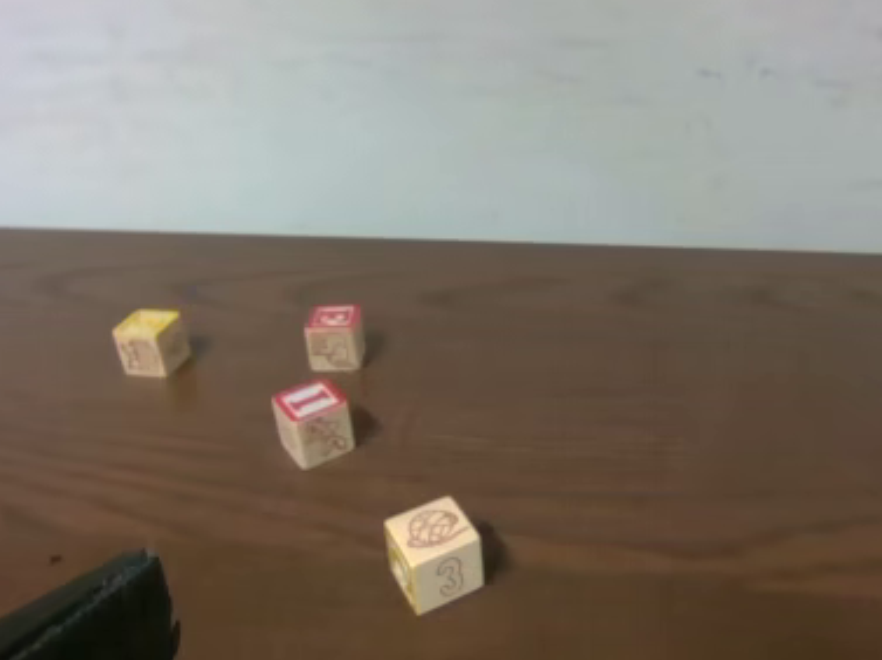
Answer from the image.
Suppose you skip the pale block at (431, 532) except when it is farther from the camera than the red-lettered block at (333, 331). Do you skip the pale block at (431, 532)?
yes
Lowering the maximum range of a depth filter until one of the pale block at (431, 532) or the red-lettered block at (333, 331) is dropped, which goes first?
the red-lettered block
